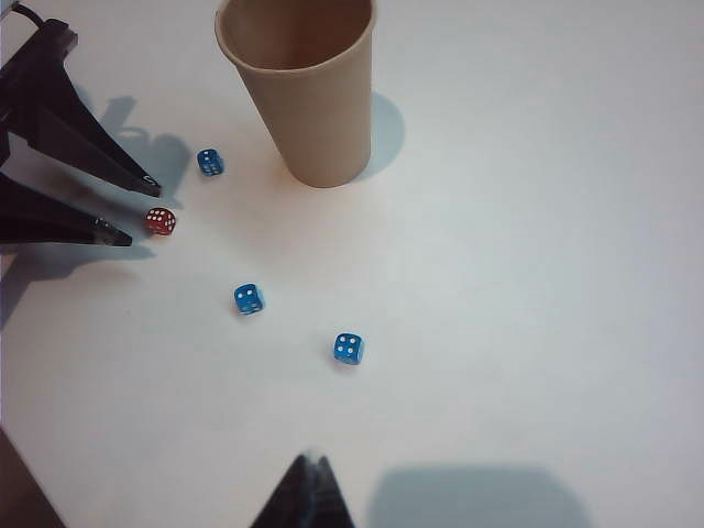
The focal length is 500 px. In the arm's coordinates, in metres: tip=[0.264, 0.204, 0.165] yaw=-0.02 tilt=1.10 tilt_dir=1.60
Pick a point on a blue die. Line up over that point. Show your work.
Blue die: at (348, 343)
Where the gripper would land: (368, 519)
Gap right in the picture ≈ -0.008 m
Gap up in the picture ≈ 0.071 m
Picture right, in the arm's axes = (cos(yaw), sin(yaw)) = (cos(-0.02), sin(-0.02)) = (1.000, -0.020)
Picture up, in the arm's axes = (-sin(yaw), cos(yaw)) = (0.020, 1.000)
Move = gap right * picture right + gap up * picture up = -0.008 * (1.000, -0.020) + 0.071 * (0.020, 1.000) = (-0.007, 0.071) m
Target = tip + move = (0.264, 0.204) + (-0.007, 0.071) = (0.257, 0.275) m
Distance to move = sqrt((-0.007)^2 + 0.071^2) = 0.071 m
Lined up before the move (within 0.02 m)? 0.071 >= 0.02, so no
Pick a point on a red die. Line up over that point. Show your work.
Red die: at (160, 219)
Where the gripper would land: (368, 519)
Gap right in the picture ≈ -0.118 m
Gap up in the picture ≈ 0.148 m
Picture right, in the arm's axes = (cos(yaw), sin(yaw)) = (cos(-0.02), sin(-0.02)) = (1.000, -0.020)
Picture up, in the arm's axes = (-sin(yaw), cos(yaw)) = (0.020, 1.000)
Move = gap right * picture right + gap up * picture up = -0.118 * (1.000, -0.020) + 0.148 * (0.020, 1.000) = (-0.115, 0.150) m
Target = tip + move = (0.264, 0.204) + (-0.115, 0.150) = (0.149, 0.354) m
Distance to move = sqrt((-0.115)^2 + 0.150^2) = 0.189 m
Lined up before the move (within 0.02 m)? 0.189 >= 0.02, so no
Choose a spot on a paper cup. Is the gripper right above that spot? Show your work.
Paper cup: at (299, 54)
Where the gripper would land: (368, 519)
Gap right in the picture ≈ -0.034 m
Gap up in the picture ≈ 0.221 m
Picture right, in the arm's axes = (cos(yaw), sin(yaw)) = (cos(-0.02), sin(-0.02)) = (1.000, -0.020)
Picture up, in the arm's axes = (-sin(yaw), cos(yaw)) = (0.020, 1.000)
Move = gap right * picture right + gap up * picture up = -0.034 * (1.000, -0.020) + 0.221 * (0.020, 1.000) = (-0.030, 0.222) m
Target = tip + move = (0.264, 0.204) + (-0.030, 0.222) = (0.234, 0.426) m
Distance to move = sqrt((-0.030)^2 + 0.222^2) = 0.224 m
Lined up (within 0.02 m)? 0.224 >= 0.02, so no
